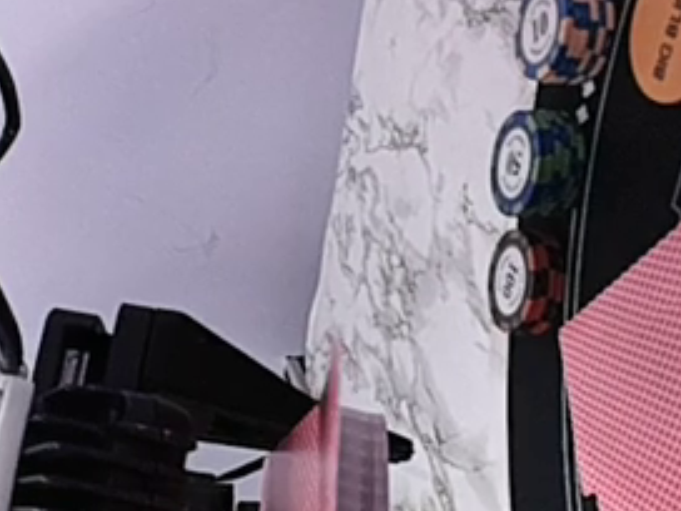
From the lens, the surface at column 3, row 21 is about 0.615 m away.
The distance from the camera to the surface at column 624, row 246 is 0.274 m.
The camera is separated from the surface at column 354, row 399 by 0.560 m.
Along the camera's viewing axis, the surface at column 494, row 166 is 0.330 m out.
The actual distance between the surface at column 354, row 399 and the surface at column 3, row 21 is close to 0.389 m.
The surface at column 361, row 464 and the surface at column 396, row 366 are 0.308 m apart.
The Euclidean distance from the surface at column 624, row 246 to the surface at column 123, row 181 measures 0.498 m.
